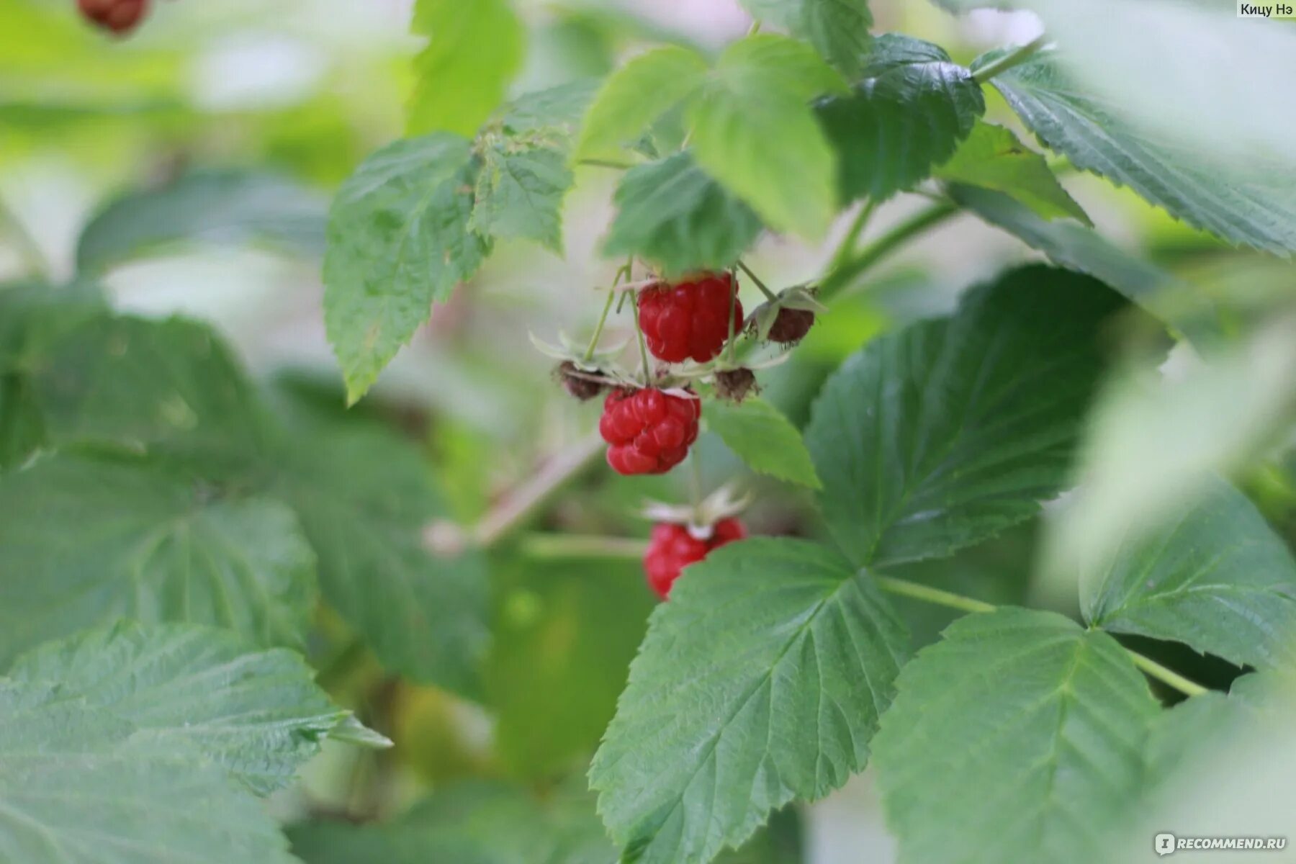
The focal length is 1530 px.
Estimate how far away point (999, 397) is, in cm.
29.7
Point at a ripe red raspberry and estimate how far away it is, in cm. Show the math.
Position in the image: (690, 317)
Opposite edges: (644, 333), (738, 299)
Size in pixels = √((738 - 644)² + (333 - 299)²) = 100 px
True size ≈ 1.6 cm
Distance = focal length × true size / size in pixels = 1530 × 1.6 / 100 = 24.5 cm
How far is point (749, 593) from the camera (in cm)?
27.1
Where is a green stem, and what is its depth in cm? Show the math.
Position in the image: (985, 606)
Opposite edges: (874, 578), (1205, 690)
Size in pixels = √((1205 - 874)² + (690 - 578)²) = 349 px
True size ≈ 6.3 cm
Distance = focal length × true size / size in pixels = 1530 × 6.3 / 349 = 27.6 cm
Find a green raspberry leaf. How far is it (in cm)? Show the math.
Position in the image: (196, 693)
Opposite edges: (19, 657), (388, 745)
Size in pixels = √((388 - 19)² + (745 - 657)²) = 379 px
True size ≈ 6.5 cm
Distance = focal length × true size / size in pixels = 1530 × 6.5 / 379 = 26.2 cm
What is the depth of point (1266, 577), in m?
0.257
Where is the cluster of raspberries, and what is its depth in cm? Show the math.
Position in the image: (678, 411)
Opposite edges: (649, 585), (704, 273)
Size in pixels = √((704 - 649)² + (585 - 273)²) = 317 px
True size ≈ 5.4 cm
Distance = focal length × true size / size in pixels = 1530 × 5.4 / 317 = 26.1 cm
